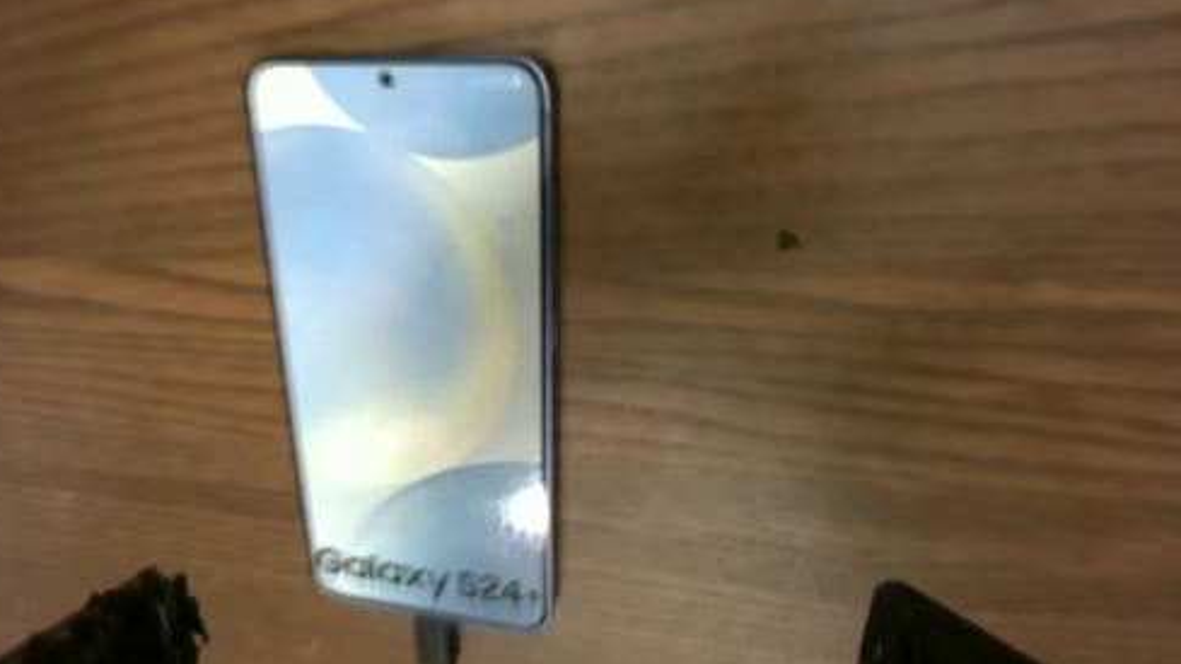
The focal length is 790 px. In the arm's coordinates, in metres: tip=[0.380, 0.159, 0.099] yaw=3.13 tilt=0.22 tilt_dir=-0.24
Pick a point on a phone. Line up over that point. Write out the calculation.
Phone: pixel (402, 141)
Where the gripper would land: (631, 316)
Gap right in the image ~ -0.053 m
Gap up in the image ~ 0.041 m
Image right, in the arm's axes = (cos(yaw), sin(yaw)) = (cos(3.13), sin(3.13)) = (-1.000, 0.012)
Image up, in the arm's axes = (-sin(yaw), cos(yaw)) = (-0.012, -1.000)
Move = gap right * image right + gap up * image up = -0.053 * (-1.000, 0.012) + 0.041 * (-0.012, -1.000) = (0.053, -0.042) m
Target = tip + move = (0.380, 0.159) + (0.053, -0.042) = (0.433, 0.117) m
Distance to move = sqrt(0.053**2 + (-0.042)**2) = 0.068 m
Lined up before moving (within 0.02 m)? 0.068 >= 0.02, so no
